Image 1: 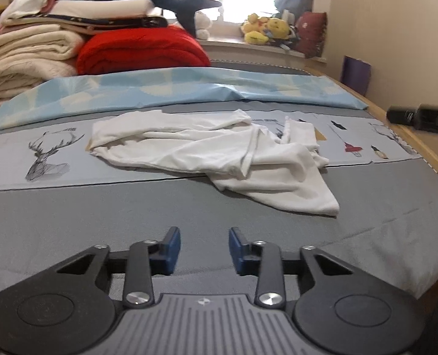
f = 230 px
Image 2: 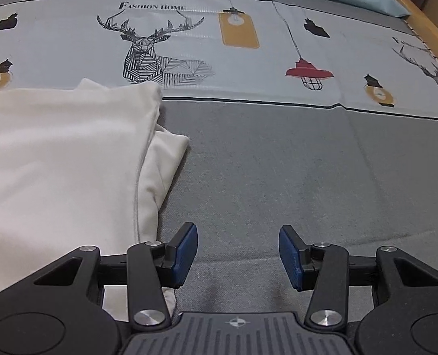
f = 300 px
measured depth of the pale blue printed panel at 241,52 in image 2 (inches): 16.8
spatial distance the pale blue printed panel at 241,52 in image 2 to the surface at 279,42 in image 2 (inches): 3.2
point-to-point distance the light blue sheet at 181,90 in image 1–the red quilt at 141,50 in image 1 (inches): 9.5
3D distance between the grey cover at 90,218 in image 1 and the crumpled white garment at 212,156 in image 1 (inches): 9.5
